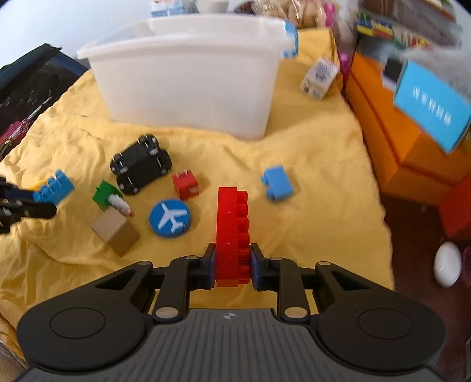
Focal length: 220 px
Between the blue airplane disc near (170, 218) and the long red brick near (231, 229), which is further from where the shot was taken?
The blue airplane disc.

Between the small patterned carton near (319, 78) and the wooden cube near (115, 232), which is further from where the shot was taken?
The small patterned carton.

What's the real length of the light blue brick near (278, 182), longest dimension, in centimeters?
3.6 cm.

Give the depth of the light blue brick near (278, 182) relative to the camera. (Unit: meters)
0.210 m.

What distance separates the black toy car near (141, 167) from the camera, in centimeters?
22.0 cm.

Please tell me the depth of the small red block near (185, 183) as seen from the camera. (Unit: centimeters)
20.7 cm.

